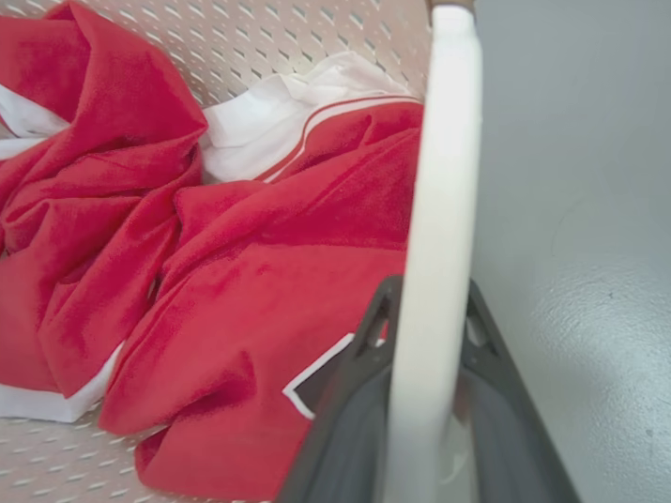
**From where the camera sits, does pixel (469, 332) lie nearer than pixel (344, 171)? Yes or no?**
yes

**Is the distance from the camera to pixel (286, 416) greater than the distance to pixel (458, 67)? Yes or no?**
yes

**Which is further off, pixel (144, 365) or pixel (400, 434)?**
pixel (144, 365)

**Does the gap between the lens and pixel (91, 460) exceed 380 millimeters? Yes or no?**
no

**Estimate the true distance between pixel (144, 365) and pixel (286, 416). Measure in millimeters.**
102 millimeters

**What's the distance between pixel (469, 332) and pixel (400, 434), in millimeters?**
21 millimeters

